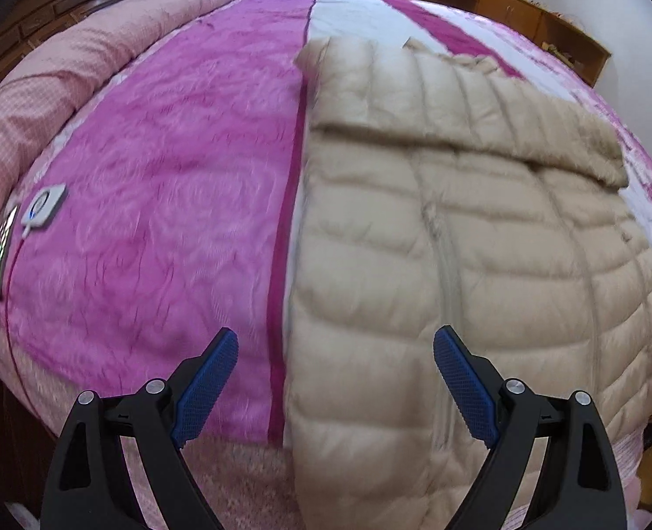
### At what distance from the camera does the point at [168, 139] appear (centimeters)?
The distance from the camera to the point at [168, 139] is 23.5 centimeters.

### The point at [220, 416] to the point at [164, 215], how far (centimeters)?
The point at [164, 215] lies at a distance from the point at [220, 416] of about 14.9 centimeters.

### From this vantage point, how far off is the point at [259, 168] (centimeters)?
The camera is separated from the point at [259, 168] by 20.1 centimeters.

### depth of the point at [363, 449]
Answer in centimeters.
From the viewpoint of this photo, the point at [363, 449] is 10.7 centimeters away.

